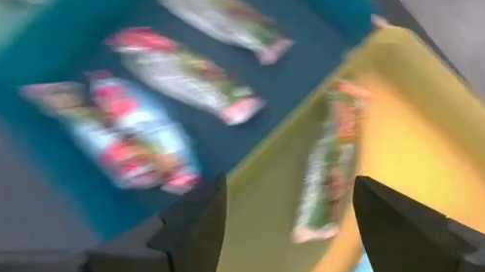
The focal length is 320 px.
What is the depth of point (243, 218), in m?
0.279
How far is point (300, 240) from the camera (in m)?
0.267
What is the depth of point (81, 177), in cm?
26.3
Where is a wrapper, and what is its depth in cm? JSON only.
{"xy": [184, 75], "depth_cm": 26.7}
